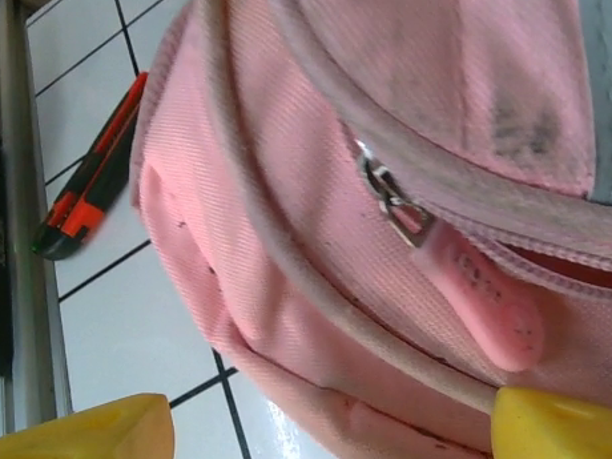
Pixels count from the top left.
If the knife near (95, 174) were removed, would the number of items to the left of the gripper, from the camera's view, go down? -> Yes.
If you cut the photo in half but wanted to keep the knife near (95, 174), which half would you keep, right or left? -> Left.
